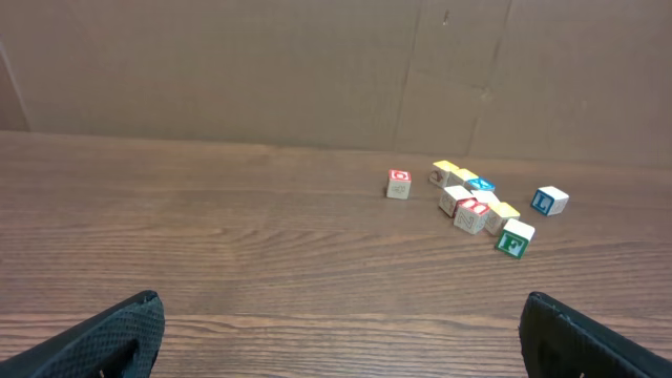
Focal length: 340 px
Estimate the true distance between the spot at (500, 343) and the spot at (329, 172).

~33.2 cm

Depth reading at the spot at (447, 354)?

~27.6 cm

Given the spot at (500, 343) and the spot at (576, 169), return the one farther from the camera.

The spot at (576, 169)

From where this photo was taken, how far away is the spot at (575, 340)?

~6.9 cm

